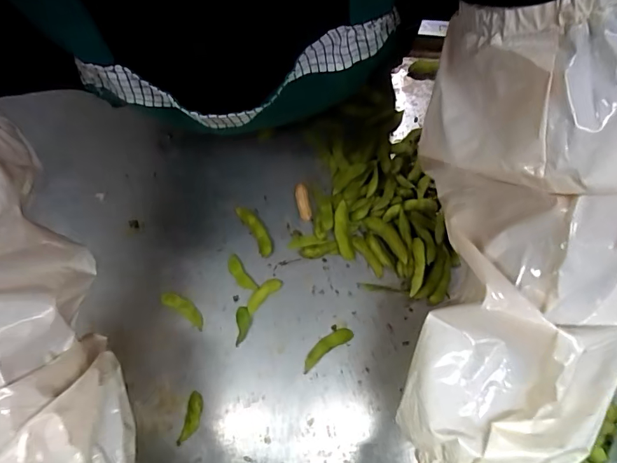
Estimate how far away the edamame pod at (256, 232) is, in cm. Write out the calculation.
Opposite edges: (241, 206), (270, 255)
True size ≈ 5.5 cm
Size in the image = √((270 - 241)² + (255 - 206)²) = 57 px
Focal length ≈ 440 px
Distance = focal length × true size / size in the image = 440 × 5.5 / 57 = 42.5 cm
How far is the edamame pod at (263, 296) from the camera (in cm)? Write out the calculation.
Opposite edges: (248, 310), (280, 279)
True size ≈ 4.2 cm
Size in the image = √((280 - 248)² + (310 - 279)²) = 45 px
Distance = focal length × true size / size in the image = 440 × 4.2 / 45 = 41.1 cm
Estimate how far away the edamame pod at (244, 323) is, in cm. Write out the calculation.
Opposite edges: (239, 307), (238, 345)
True size ≈ 3.6 cm
Size in the image = √((239 - 238)² + (345 - 307)²) = 38 px
Distance = focal length × true size / size in the image = 440 × 3.6 / 38 = 41.7 cm
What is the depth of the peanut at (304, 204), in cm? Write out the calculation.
Opposite edges: (299, 183), (306, 221)
True size ≈ 3.9 cm
Size in the image = √((306 - 299)² + (221 - 183)²) = 39 px
Distance = focal length × true size / size in the image = 440 × 3.9 / 39 = 44.0 cm
